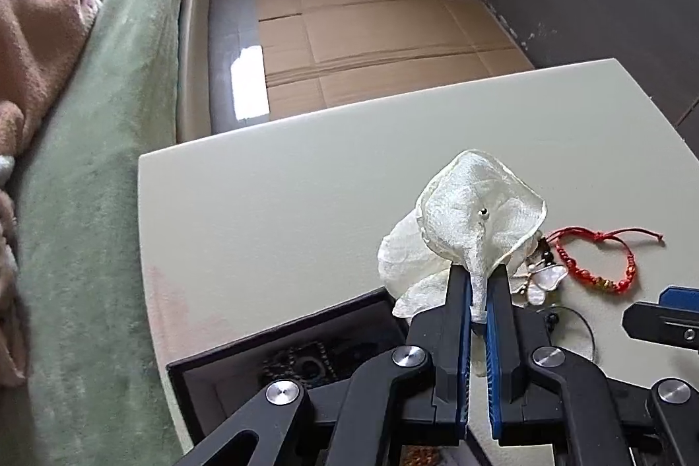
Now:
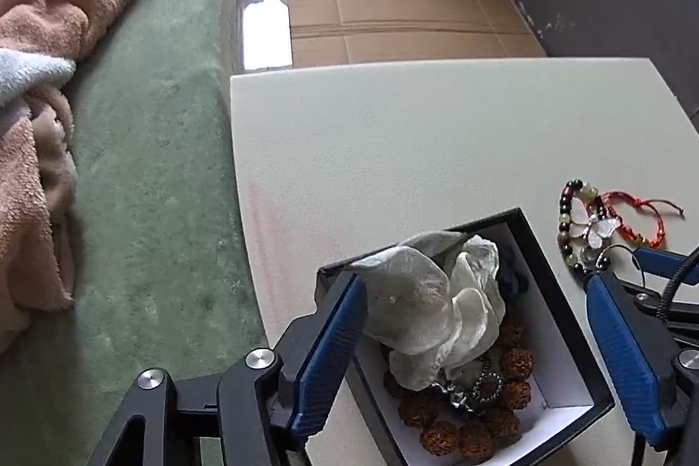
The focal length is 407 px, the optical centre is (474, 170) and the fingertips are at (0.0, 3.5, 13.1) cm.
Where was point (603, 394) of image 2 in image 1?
out of view
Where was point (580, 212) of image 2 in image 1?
[518, 262]
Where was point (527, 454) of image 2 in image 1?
out of view
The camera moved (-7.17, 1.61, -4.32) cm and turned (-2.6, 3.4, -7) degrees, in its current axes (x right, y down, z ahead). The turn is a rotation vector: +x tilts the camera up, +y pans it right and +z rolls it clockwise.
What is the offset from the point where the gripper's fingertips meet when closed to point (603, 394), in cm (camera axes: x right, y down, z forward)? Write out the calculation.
Match in image 1: out of view, so can't triangulate
Depth by eye ≈ 17.1 cm
Right of the camera ≈ 6.3 cm
Down from the camera ≈ 11.0 cm
From the fingertips = (right, down, depth) - fingertips = (6.3, 11.0, 17.1) - (0.0, 3.5, 13.1) = (6.3, 7.5, 4.0) cm
If I closed now, would that point be between the fingertips? no
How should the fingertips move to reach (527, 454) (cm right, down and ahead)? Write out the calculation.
Match in image 1: out of view, so can't triangulate
Depth by eye ≈ 15.0 cm
Right of the camera ≈ 2.4 cm
Down from the camera ≈ 12.8 cm
From the fingertips = (right, down, depth) - fingertips = (2.4, 12.8, 15.0) - (0.0, 3.5, 13.1) = (2.4, 9.3, 1.9) cm
If I closed now, would that point be between the fingertips? no
